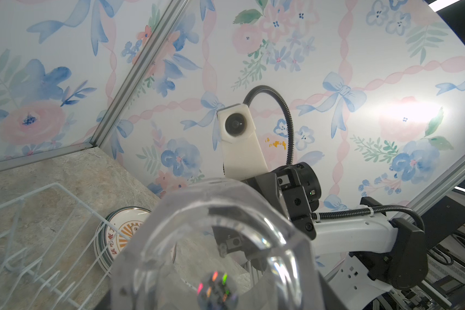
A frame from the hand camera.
(1) Wrist camera view: which way, up or down, to aim the gripper at the rack seen at 25,271?
Solution: down
(2) What's the lateral misalignment of the rack seen at 25,271 relative to the jaws, in inches?
Solution: left 11 inches
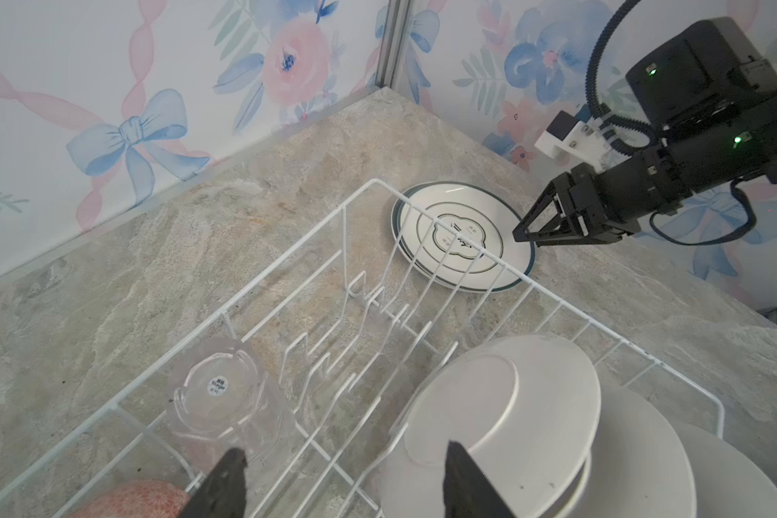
(3) What's the lateral misalignment of the white plate seen at 463,205 relative to the jaws, in inches?
Solution: right 7 inches
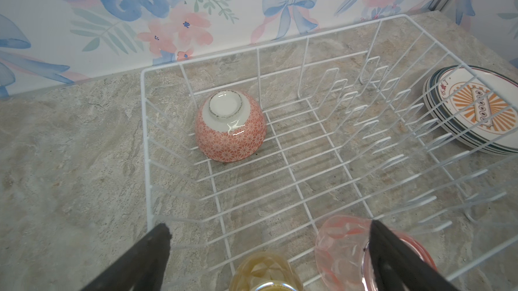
(4) What's the lateral misalignment of the rack seen at 355,152 relative to the jaws, in inches?
Solution: right 6 inches
